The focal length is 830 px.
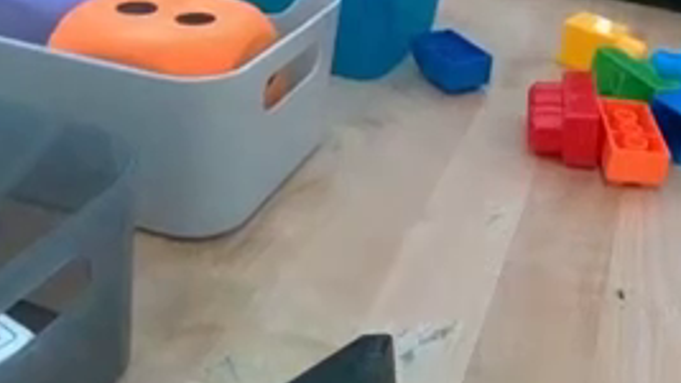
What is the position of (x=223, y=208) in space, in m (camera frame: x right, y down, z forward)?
(-0.049, 0.008, 0.380)

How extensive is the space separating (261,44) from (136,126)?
6.8 cm

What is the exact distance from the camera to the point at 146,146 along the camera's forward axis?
360 mm

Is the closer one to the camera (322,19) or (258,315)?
(258,315)

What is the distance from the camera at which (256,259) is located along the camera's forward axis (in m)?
0.38

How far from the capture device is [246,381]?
0.32 metres

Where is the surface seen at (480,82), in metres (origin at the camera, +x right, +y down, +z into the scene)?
(0.093, -0.071, 0.537)

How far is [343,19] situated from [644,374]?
11.87 inches

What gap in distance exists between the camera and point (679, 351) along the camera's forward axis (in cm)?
32.7

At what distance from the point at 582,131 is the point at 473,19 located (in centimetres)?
23.0

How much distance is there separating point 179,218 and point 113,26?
0.08 metres

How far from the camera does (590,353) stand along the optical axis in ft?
1.07

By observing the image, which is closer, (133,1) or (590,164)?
(133,1)

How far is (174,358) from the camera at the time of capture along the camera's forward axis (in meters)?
0.33

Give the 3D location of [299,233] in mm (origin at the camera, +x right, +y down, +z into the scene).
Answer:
(-17, 20, 395)

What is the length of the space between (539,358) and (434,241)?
0.285 feet

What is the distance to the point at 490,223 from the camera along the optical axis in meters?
0.41

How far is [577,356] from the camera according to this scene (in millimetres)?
326

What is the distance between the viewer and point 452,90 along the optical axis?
53.1 centimetres

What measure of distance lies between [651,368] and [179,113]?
215 millimetres
